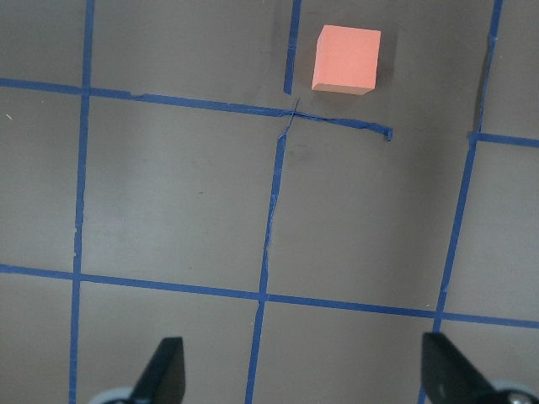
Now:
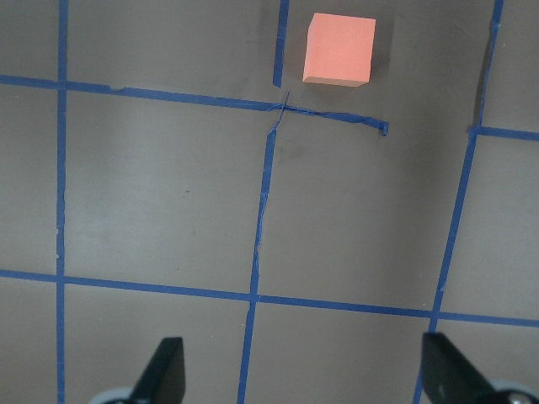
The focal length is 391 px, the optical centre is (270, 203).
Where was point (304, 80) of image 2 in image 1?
[313, 88]
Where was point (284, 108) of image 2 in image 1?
[294, 115]
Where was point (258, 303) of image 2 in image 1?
[266, 302]
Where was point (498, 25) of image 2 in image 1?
[495, 38]
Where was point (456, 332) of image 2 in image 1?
[459, 333]
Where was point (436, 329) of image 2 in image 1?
[440, 329]
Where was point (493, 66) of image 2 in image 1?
[491, 77]
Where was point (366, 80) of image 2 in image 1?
[372, 88]
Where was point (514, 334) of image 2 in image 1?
[517, 335]
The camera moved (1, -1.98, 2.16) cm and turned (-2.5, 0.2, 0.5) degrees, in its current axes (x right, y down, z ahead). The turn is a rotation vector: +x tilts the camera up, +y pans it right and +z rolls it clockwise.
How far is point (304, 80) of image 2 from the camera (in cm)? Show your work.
Match in image 1: (313, 88)
Lens distortion: small
Corrected for the turn = (313, 88) rotated by (2.5, -0.2, -0.5) degrees = (311, 69)
Disparity in y = 69 − 80 = -11 px
Pixels from centre = 69 − 203 = -134 px
Depth = (focal length × move down − pixels from centre × move ahead) ÷ disparity = (391 × (-1.98) − (-134) × 2.16) ÷ (-11) = (-774.18 − (-289.44)) ÷ (-11) = -484.74 ÷ (-11) = 44.1 cm
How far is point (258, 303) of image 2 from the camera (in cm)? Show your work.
Match in image 1: (266, 302)
Lens distortion: small
Corrected for the turn = (266, 302) rotated by (2.5, -0.2, -0.5) degrees = (265, 284)
Disparity in y = 284 − 303 = -19 px
Pixels from centre = 284 − 203 = 81 px
Depth = (focal length × move down − pixels from centre × move ahead) ÷ disparity = (391 × (-1.98) − 81 × 2.16) ÷ (-19) = (-774.18 − 174.96) ÷ (-19) = -949.14 ÷ (-19) = 50.0 cm
